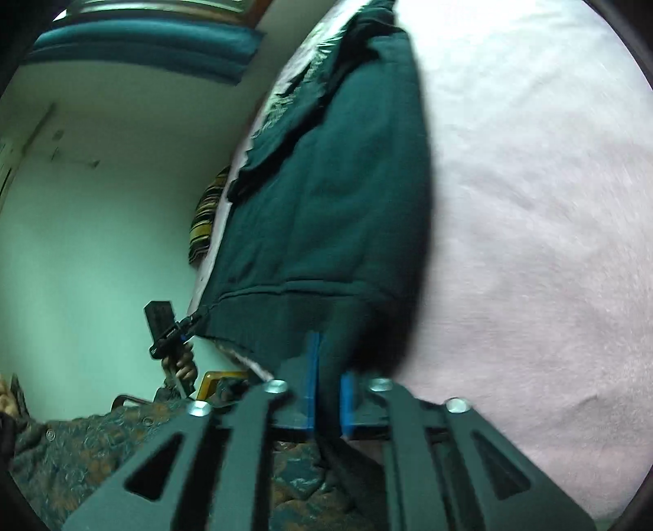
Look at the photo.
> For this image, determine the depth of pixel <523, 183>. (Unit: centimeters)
About 6.9 centimeters
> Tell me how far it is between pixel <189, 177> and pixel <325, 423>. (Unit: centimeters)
About 146.6 centimeters
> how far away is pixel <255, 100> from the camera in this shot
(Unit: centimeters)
About 95.8 centimeters
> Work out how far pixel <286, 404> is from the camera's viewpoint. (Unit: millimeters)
About 76 millimeters
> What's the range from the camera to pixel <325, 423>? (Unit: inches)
About 3.8 inches
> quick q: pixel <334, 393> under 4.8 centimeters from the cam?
No
